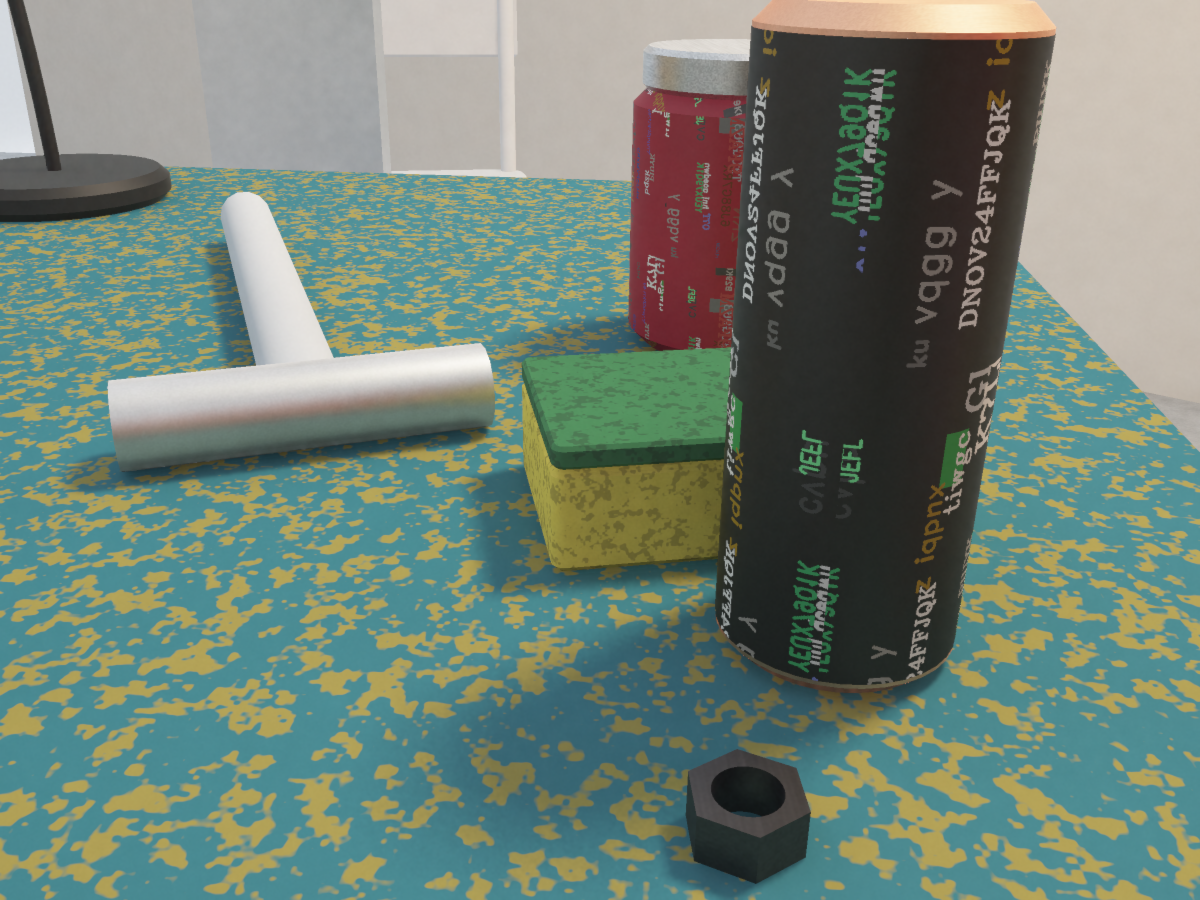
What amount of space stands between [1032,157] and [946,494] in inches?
2.50

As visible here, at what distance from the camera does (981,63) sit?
18.1 centimetres

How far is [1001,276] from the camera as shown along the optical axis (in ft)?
0.664

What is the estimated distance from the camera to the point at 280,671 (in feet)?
0.786

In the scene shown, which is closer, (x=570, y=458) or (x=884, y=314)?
(x=884, y=314)

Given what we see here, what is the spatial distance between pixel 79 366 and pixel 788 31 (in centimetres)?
31.6

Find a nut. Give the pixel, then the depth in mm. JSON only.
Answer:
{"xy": [741, 836], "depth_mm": 184}

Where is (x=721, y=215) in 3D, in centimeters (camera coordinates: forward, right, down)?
(39.2, 4.2, -8.2)

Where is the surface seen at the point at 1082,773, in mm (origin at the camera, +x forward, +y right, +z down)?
(213, 91, 61)

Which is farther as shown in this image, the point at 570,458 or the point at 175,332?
the point at 175,332

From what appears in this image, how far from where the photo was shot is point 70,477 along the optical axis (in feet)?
1.067

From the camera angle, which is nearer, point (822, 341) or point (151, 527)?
point (822, 341)

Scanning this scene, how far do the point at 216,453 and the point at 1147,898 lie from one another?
25.8 cm

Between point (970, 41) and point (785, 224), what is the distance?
42mm

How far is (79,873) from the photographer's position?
7.36 inches

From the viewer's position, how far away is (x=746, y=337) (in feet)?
0.714

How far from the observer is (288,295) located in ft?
1.338

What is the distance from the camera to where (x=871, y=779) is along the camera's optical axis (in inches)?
8.29
